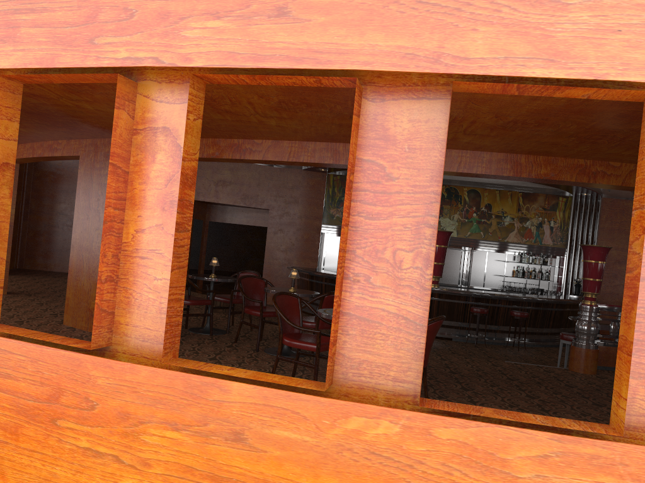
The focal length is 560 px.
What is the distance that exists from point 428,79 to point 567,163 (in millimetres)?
2774

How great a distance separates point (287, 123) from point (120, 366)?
8.44 feet

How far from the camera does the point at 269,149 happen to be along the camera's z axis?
5.48 m

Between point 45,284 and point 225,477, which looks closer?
point 225,477

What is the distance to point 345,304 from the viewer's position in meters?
2.69

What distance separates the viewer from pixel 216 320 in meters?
8.30

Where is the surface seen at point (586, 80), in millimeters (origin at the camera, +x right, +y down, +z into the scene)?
(1182, -758, 2499)

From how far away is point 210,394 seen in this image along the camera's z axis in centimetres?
263

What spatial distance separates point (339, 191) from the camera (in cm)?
1459

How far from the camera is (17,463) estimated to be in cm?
296

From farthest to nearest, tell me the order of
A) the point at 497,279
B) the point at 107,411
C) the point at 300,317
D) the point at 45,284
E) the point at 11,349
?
the point at 497,279
the point at 45,284
the point at 300,317
the point at 11,349
the point at 107,411

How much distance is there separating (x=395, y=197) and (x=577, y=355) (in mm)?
5522

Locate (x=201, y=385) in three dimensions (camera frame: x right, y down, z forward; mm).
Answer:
(-573, 647, 2641)

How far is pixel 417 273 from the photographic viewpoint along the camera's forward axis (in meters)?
2.62

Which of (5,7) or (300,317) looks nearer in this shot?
(5,7)

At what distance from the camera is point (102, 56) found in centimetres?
285

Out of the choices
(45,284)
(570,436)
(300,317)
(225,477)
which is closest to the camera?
(570,436)

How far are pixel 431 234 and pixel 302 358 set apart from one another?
390cm

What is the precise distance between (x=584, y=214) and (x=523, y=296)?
154 inches

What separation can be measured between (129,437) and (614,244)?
13799 mm

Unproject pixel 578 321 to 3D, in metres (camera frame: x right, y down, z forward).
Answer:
(3.29, 0.92, 7.17)

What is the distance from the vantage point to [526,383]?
6.07 meters

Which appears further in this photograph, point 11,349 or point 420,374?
point 11,349
